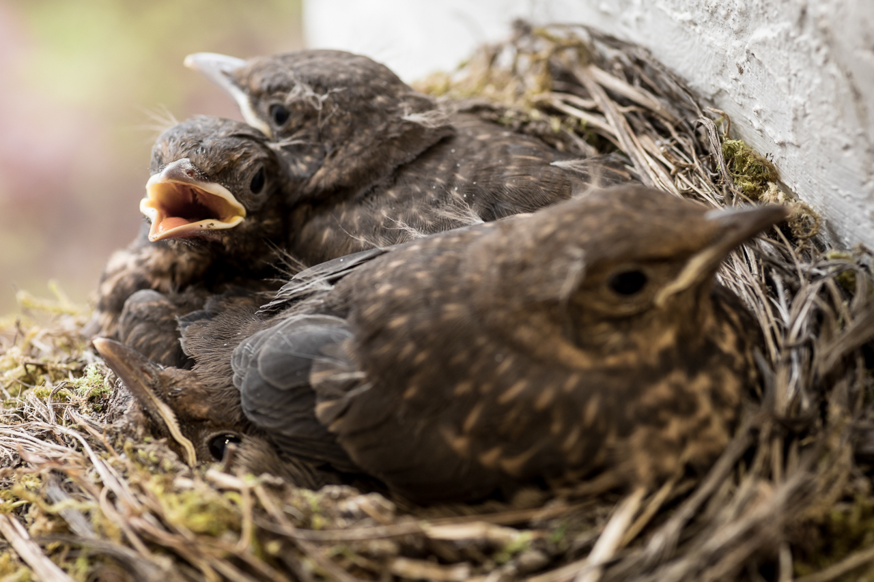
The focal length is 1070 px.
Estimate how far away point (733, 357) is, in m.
0.18
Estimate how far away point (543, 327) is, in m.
0.17
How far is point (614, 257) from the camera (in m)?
0.16
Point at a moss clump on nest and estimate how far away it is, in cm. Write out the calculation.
Position in the image: (748, 168)
Opposite edges: (724, 140), (767, 192)
Span in the image = √((767 − 724)² + (192 − 140)²) = 67 px
True span ≈ 1.3 cm
Distance from the camera = focal length × true span ÷ span in the image = 1070 × 1.3 ÷ 67 = 20.8 cm
